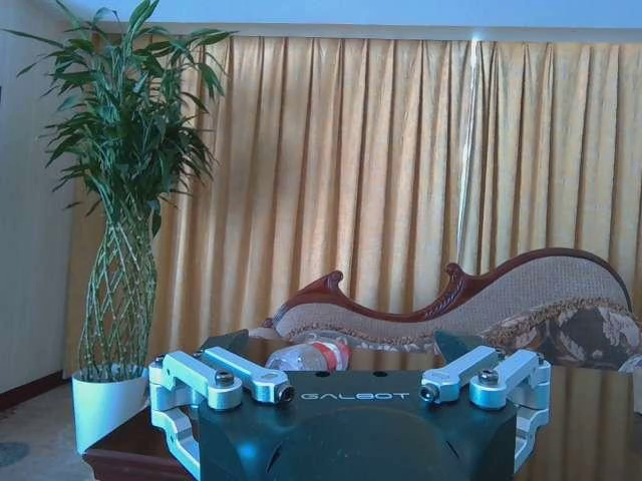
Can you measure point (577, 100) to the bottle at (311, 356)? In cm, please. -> Straight line: 263.7 centimetres.
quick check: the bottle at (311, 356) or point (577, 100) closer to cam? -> Should be the bottle at (311, 356).
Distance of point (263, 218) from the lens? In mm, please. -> 2493 millimetres or so.
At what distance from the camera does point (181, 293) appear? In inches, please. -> About 97.7 inches from the camera.
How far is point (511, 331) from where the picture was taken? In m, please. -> Its depth is about 1.594 metres.
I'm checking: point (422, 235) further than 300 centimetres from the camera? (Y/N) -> N
